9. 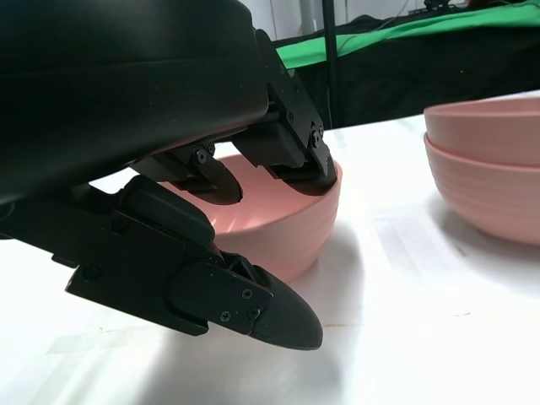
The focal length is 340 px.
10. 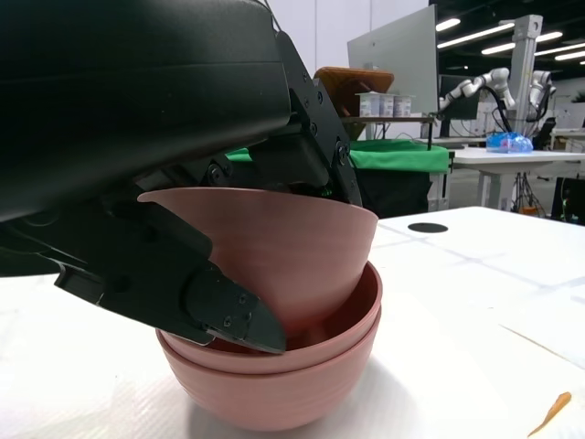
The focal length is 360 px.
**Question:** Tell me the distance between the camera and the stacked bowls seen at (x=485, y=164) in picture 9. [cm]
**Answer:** Its depth is about 15.5 cm.

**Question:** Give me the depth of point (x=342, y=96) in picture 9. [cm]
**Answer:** Around 77.1 cm.

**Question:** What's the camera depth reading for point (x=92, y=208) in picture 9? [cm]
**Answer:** Looks like 7.7 cm.

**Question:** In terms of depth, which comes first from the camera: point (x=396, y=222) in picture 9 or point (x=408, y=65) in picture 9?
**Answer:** Point (x=396, y=222) in picture 9.

